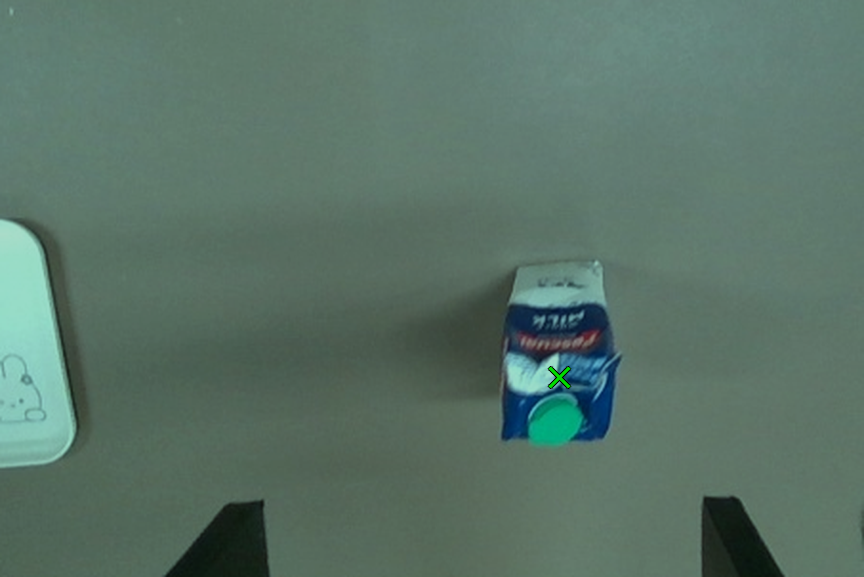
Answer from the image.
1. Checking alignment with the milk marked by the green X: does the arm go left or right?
Right.
